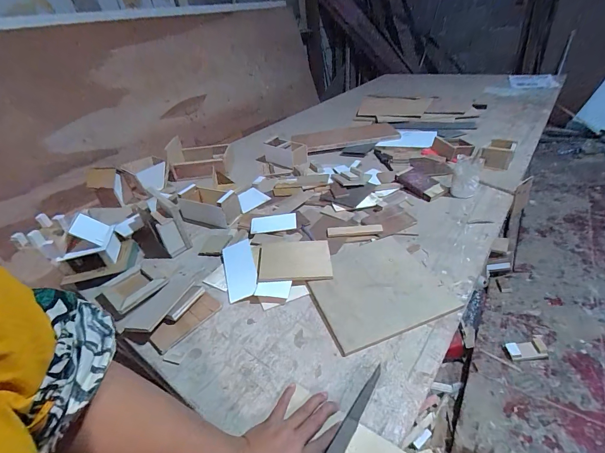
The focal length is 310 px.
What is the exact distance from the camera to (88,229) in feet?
2.23

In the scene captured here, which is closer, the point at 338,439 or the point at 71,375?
the point at 71,375

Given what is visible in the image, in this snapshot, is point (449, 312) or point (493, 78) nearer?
point (449, 312)

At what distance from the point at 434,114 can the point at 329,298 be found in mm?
1171

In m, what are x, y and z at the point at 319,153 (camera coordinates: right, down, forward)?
(0.067, -0.281, 1.189)

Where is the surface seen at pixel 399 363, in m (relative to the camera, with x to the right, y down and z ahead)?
(0.157, 0.222, 0.502)

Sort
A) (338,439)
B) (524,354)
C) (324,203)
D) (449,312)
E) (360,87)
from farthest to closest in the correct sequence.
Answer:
(360,87), (524,354), (324,203), (449,312), (338,439)

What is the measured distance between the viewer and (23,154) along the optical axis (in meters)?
1.11

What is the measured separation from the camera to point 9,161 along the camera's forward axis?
1086 mm

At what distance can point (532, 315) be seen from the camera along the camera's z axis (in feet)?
3.88

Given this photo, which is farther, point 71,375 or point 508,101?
point 508,101

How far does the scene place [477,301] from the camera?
4.206 feet

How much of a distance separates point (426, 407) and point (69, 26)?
2087mm

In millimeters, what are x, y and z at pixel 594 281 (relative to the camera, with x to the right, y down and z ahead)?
(1193, 227, 1265)

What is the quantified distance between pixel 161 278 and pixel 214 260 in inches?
4.92

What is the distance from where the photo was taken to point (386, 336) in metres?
0.54

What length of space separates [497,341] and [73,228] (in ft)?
4.39

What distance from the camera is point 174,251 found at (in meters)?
0.77

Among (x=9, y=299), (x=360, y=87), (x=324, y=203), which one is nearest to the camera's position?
(x=9, y=299)

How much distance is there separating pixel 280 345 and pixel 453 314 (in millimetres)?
318

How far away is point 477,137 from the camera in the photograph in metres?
1.25

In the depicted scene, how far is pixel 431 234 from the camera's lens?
744 millimetres

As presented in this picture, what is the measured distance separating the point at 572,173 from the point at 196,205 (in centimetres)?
230.7
